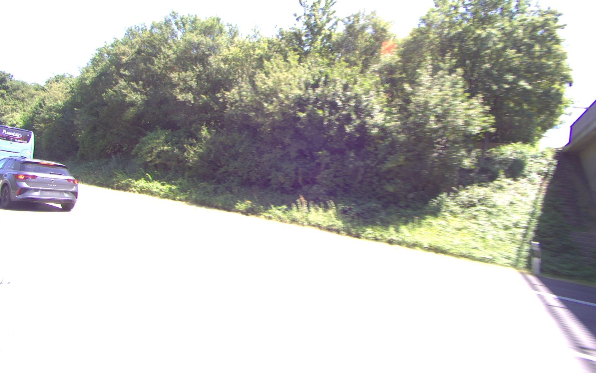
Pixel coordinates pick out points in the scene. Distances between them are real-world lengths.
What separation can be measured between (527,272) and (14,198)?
1591 centimetres

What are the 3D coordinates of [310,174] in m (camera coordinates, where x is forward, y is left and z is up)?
(19.67, -0.72, 1.26)

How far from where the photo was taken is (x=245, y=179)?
2211cm

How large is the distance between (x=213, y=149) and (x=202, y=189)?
9.80 ft

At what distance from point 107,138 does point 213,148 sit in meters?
19.6

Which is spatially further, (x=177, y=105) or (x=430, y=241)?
(x=177, y=105)

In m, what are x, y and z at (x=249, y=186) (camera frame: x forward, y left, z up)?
(22.45, 3.63, 0.55)

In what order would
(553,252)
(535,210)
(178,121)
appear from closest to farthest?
(553,252) < (535,210) < (178,121)

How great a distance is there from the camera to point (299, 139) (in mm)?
20458

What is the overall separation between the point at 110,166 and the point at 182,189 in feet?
46.9

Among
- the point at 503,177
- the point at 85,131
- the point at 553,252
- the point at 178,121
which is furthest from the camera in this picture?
the point at 85,131

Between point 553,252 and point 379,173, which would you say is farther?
point 379,173

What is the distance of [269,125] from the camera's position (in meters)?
20.1

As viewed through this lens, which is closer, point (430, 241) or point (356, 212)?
point (430, 241)

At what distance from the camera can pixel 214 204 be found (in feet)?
65.7

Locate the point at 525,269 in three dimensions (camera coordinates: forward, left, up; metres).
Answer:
(11.27, -8.33, -2.62)

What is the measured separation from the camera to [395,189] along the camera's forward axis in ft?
55.8

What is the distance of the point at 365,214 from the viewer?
16.3 meters

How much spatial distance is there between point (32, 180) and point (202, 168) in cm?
1484

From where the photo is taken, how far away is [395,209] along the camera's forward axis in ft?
53.9

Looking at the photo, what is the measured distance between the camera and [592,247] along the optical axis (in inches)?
499

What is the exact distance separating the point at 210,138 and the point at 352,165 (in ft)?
37.6

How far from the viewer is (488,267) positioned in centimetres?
1000
